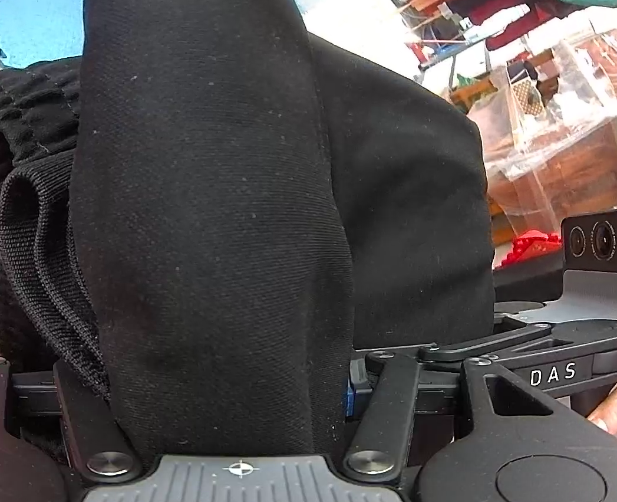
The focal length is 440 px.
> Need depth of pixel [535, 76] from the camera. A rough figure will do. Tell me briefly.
2243 mm, roughly.
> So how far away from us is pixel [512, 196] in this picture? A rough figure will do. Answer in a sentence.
The camera is 1839 mm from pixel [512, 196].
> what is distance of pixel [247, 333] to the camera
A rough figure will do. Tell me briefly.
About 71 mm from the camera.
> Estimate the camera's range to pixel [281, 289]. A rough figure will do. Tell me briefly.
Roughly 74 mm from the viewpoint.
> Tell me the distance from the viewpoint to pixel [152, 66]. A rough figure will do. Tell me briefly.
Roughly 70 mm from the viewpoint.
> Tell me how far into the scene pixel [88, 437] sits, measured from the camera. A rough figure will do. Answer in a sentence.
It's about 64 mm away.
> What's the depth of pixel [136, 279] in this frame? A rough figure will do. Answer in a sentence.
The camera is 69 mm from pixel [136, 279].
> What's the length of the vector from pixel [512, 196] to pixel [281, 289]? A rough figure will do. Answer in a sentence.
My estimate is 2016 mm.
